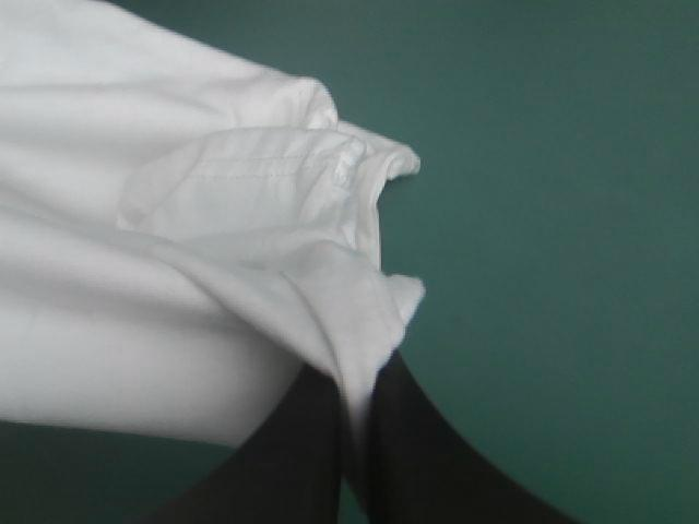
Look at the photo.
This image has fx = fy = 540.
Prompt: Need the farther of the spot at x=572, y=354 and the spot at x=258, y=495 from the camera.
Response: spot at x=572, y=354

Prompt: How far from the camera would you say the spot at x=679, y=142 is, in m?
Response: 0.28

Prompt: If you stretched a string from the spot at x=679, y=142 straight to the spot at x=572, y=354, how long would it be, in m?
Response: 0.12

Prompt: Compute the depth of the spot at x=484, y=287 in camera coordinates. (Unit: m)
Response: 0.27

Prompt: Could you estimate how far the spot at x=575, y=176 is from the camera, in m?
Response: 0.27

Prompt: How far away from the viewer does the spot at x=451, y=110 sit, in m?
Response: 0.26

